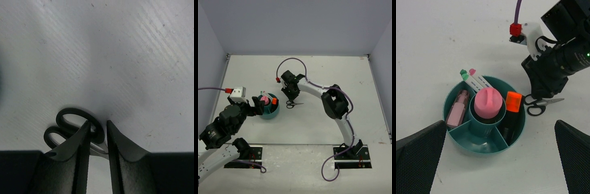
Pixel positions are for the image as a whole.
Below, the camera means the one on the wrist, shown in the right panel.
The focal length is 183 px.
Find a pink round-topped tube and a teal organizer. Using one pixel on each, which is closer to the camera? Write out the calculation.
Pink round-topped tube: at (488, 103), depth ≈ 26.0 cm
Teal organizer: at (481, 148), depth ≈ 37.3 cm
Depths: 26.0 < 37.3
Answer: pink round-topped tube
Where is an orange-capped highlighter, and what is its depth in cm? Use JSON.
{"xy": [512, 112], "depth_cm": 32.6}
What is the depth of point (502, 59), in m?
0.493
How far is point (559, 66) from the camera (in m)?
0.332
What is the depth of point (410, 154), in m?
0.096
